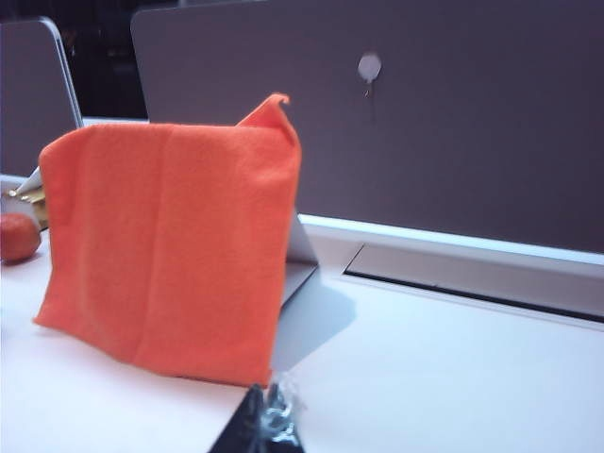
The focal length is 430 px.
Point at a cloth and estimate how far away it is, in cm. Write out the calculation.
Position in the image: (169, 245)
Endpoints: (163, 373), (171, 124)
Apparent size = sqrt((171 - 163)^2 + (373 - 124)^2) = 249 px
Actual size ≈ 24.5 cm
Distance = focal length * actual size / apparent size = 430 * 24.5 / 249 = 42.3 cm
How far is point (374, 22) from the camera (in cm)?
55.6
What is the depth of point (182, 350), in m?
0.420
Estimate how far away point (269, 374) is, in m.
0.406
